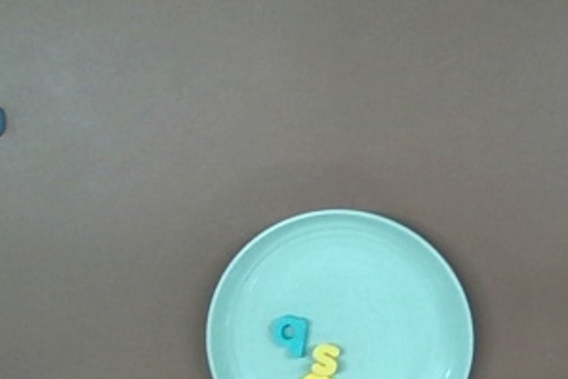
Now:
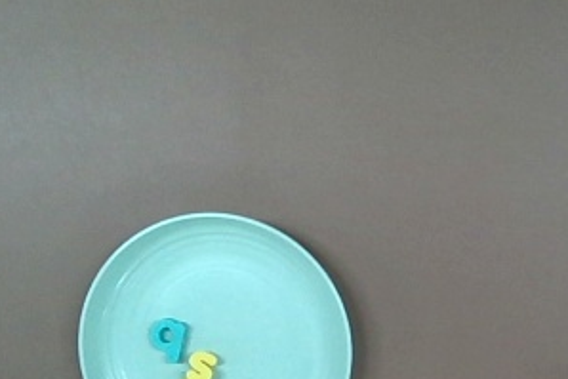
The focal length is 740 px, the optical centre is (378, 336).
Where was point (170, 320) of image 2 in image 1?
[290, 317]
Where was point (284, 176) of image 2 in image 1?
[390, 165]
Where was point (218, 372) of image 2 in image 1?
[341, 362]
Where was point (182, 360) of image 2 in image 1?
[305, 355]
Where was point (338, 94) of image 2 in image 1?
[437, 78]
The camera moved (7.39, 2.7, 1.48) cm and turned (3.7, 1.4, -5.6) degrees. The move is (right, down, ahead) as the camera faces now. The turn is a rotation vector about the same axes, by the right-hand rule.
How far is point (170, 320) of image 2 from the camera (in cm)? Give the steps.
Match in image 1: (290, 317)
Lens distortion: small
With the camera's turn undone = (290, 317) rotated by (-3.7, -1.4, 5.6) degrees = (272, 355)
Disparity in x = 272 - 170 = 102 px
Pixels from centre = 272 - 378 = -106 px
Depth = (focal length × move right - pixels from centre × move ahead) / disparity = (740 × 7.39 - (-106) × 1.48) / 102 = (5468.6 - (-156.88)) / 102 = 5625.48 / 102 = 55.2 cm
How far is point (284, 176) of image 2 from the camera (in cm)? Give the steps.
Match in image 1: (390, 165)
Lens distortion: small
With the camera's turn undone = (390, 165) rotated by (-3.7, -1.4, 5.6) degrees = (386, 216)
Disparity in x = 386 - 284 = 102 px
Pixels from centre = 386 - 378 = 8 px
Depth = (focal length × move right - pixels from centre × move ahead) / disparity = (740 × 7.39 - 8 × 1.48) / 102 = (5468.6 - 11.84) / 102 = 5456.76 / 102 = 53.5 cm
